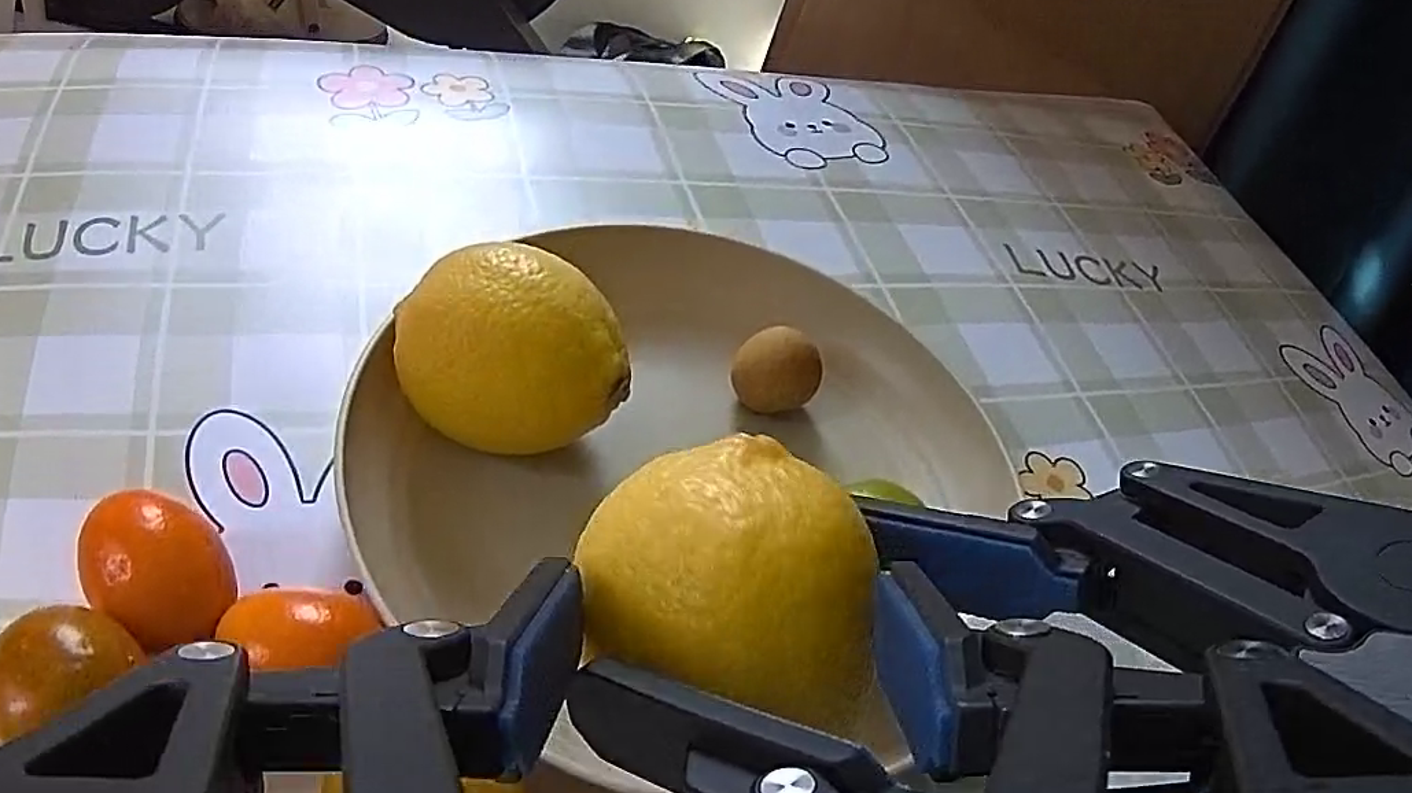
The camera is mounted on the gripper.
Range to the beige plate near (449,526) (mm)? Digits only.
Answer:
258
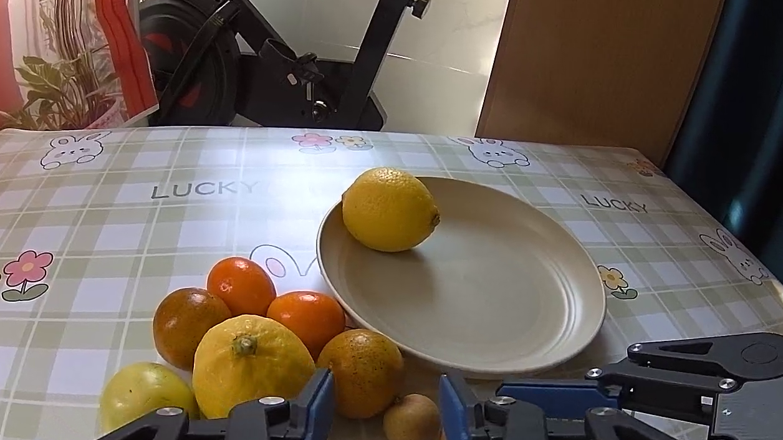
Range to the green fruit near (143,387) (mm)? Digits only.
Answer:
167
